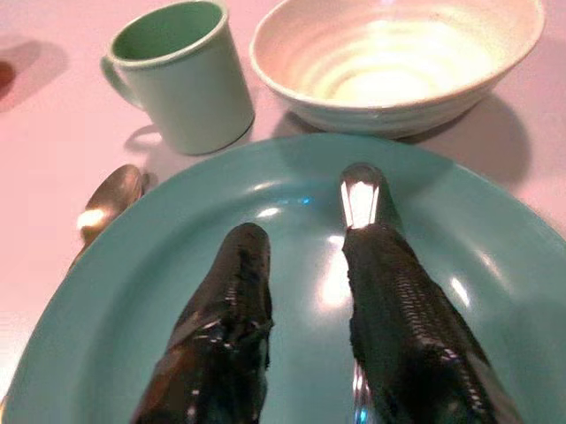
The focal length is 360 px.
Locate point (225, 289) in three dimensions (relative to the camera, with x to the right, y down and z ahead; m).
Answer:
(-0.011, 0.015, 0.069)

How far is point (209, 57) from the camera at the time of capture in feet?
0.669

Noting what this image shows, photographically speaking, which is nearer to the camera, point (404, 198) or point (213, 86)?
point (404, 198)

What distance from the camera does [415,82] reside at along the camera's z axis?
242 mm

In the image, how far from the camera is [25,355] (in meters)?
0.157

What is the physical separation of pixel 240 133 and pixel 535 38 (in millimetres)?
175

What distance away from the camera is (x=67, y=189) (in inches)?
10.85

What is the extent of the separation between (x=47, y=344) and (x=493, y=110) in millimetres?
288

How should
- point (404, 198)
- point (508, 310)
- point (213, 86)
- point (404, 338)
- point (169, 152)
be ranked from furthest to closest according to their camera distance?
point (169, 152) → point (213, 86) → point (404, 198) → point (508, 310) → point (404, 338)

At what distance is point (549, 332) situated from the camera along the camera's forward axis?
0.126 metres

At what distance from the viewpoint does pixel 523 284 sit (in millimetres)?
136

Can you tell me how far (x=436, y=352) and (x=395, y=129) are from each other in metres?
0.148

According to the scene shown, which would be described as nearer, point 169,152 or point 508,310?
point 508,310

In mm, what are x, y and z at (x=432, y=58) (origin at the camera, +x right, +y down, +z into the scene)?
(101, -101, 239)

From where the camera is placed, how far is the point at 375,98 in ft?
0.816

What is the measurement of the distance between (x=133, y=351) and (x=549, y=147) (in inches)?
9.93

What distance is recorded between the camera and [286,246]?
0.189 m

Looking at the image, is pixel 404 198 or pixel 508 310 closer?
pixel 508 310

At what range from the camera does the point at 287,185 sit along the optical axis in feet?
0.632

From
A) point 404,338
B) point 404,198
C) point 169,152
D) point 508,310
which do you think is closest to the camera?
point 404,338

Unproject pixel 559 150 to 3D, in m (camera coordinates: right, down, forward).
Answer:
(0.161, -0.034, 0.206)

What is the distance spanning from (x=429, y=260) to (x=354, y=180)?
49mm
